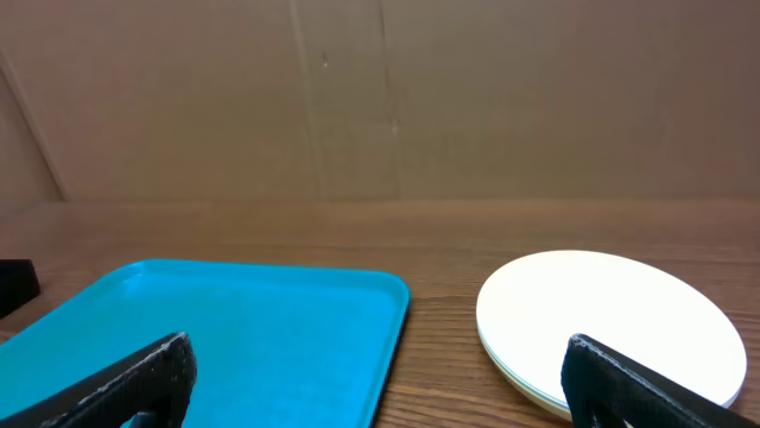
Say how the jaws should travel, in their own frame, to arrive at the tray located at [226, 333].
Left 6.1 inches, down 8.0 inches, forward 9.1 inches
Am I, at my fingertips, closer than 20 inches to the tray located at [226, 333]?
Yes
